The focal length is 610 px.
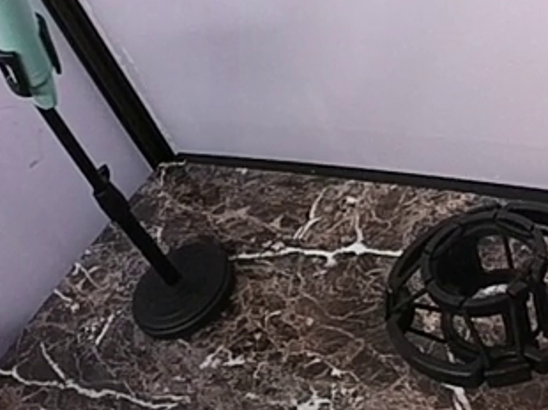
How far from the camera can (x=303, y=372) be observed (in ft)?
1.54

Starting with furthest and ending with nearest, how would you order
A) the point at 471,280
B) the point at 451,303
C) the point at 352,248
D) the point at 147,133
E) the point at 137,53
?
1. the point at 147,133
2. the point at 137,53
3. the point at 352,248
4. the point at 471,280
5. the point at 451,303

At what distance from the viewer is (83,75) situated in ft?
2.51

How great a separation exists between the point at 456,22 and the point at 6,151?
532 mm

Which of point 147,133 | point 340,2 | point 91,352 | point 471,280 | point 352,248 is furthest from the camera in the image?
point 147,133

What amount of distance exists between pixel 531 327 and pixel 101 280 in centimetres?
55.2

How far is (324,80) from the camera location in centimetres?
58.9

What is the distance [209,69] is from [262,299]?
0.923 ft

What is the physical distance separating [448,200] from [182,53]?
0.34 metres

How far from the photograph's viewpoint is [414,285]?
521 millimetres

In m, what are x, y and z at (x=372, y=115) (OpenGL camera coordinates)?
(0.096, 0.088, -0.586)

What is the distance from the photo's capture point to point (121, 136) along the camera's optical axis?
82.3 centimetres

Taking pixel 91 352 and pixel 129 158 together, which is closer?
pixel 91 352

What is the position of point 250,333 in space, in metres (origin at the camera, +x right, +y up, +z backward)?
(-0.021, -0.112, -0.524)

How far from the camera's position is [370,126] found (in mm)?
600

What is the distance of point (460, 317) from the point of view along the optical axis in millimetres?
235

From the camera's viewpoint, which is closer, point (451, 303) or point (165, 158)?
point (451, 303)

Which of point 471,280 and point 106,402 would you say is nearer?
point 471,280

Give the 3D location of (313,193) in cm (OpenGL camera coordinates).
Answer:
(4.2, 1.2, -63.3)

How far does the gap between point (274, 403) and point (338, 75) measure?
12.18 inches

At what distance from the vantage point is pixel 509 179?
0.54 m

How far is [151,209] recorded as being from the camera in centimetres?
74.0
